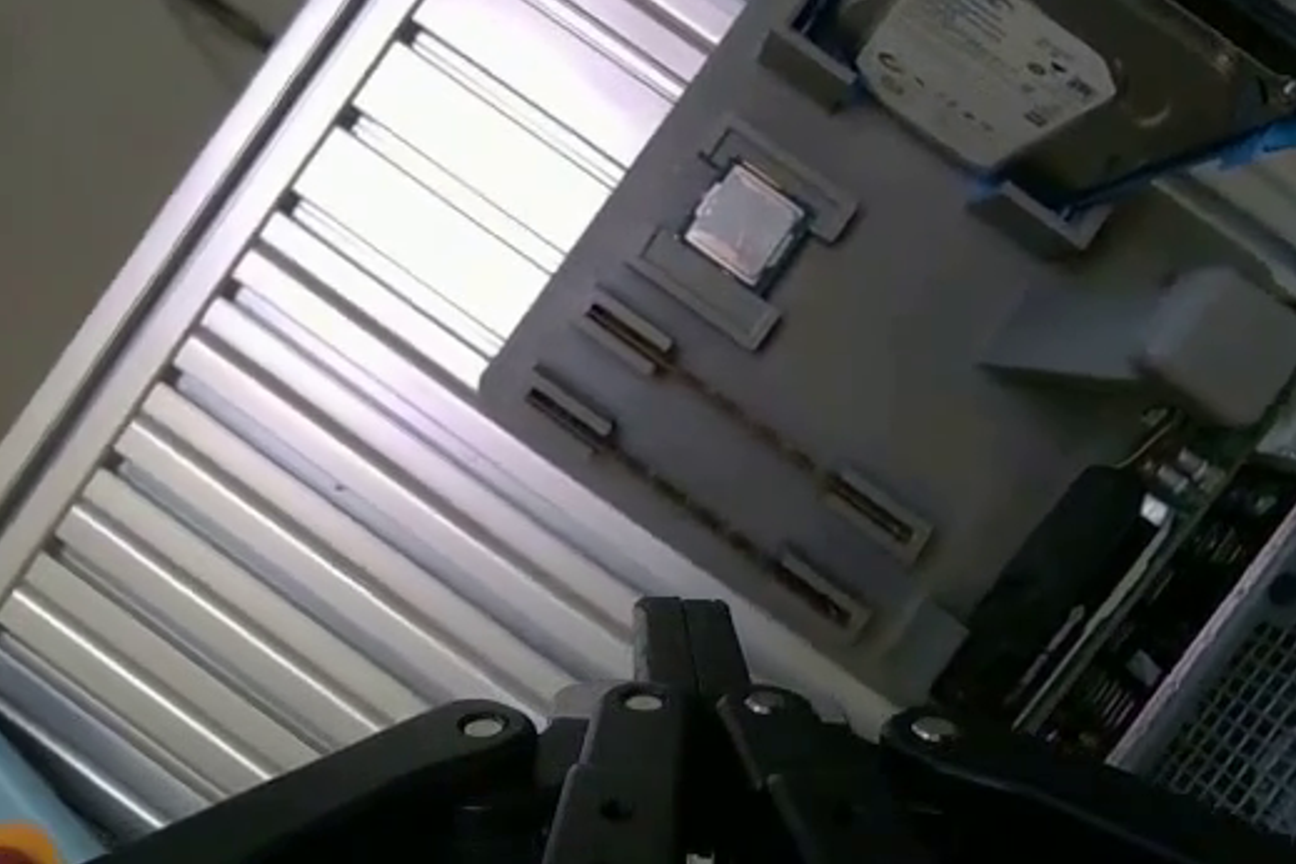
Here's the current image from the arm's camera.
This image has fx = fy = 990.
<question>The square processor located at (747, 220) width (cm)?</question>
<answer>approx. 3.5 cm</answer>
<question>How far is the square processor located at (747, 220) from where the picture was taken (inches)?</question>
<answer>approx. 13.6 in</answer>
